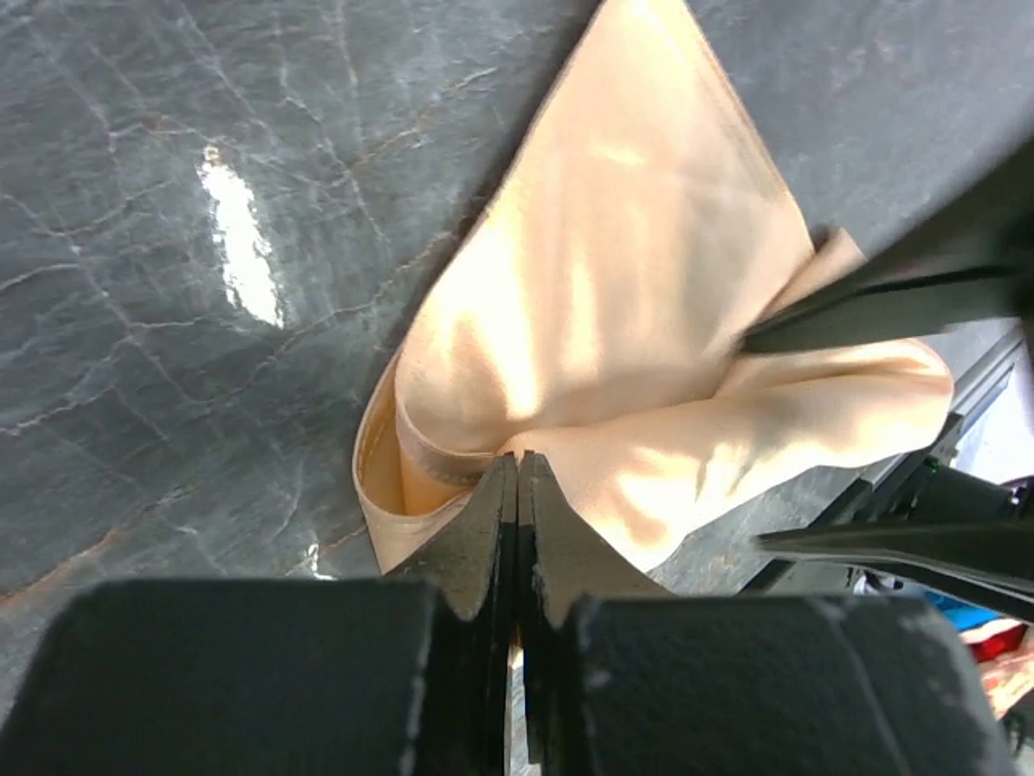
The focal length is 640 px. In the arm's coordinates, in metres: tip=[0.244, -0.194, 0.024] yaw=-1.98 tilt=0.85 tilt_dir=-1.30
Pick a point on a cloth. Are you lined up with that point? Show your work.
Cloth: pixel (640, 233)
Spot straight below the gripper: (479, 446)
Gap right in the image ~ 0.061 m
Gap up in the image ~ 0.046 m
Image right, in the arm's axes = (cos(yaw), sin(yaw)) = (cos(-1.98), sin(-1.98)) = (-0.398, -0.917)
Image up, in the arm's axes = (-sin(yaw), cos(yaw)) = (0.917, -0.398)
Move = gap right * image right + gap up * image up = 0.061 * (-0.398, -0.917) + 0.046 * (0.917, -0.398) = (0.018, -0.074) m
Goal = tip + move = (0.244, -0.194) + (0.018, -0.074) = (0.262, -0.268) m
Distance to move = sqrt(0.018**2 + (-0.074)**2) = 0.076 m
Lined up (within 0.02 m)? 0.076 >= 0.02, so no
